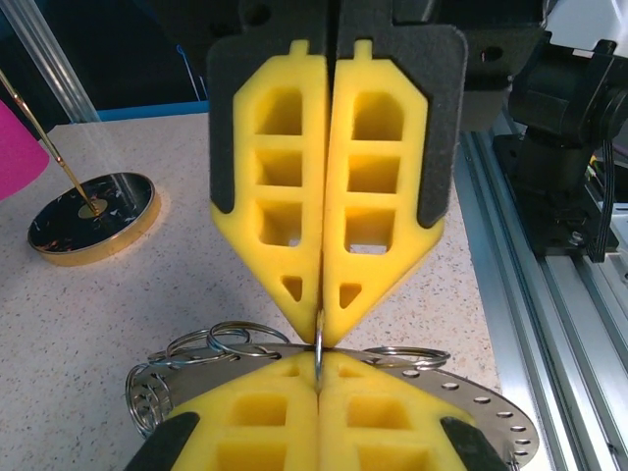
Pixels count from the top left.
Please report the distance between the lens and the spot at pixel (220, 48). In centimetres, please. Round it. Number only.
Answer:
8
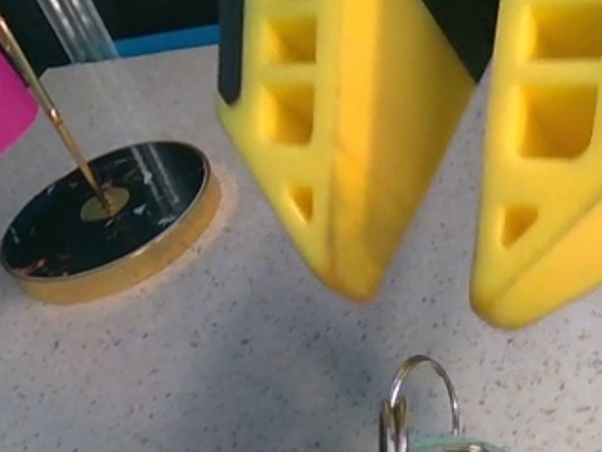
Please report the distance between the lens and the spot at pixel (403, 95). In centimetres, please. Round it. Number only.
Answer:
13
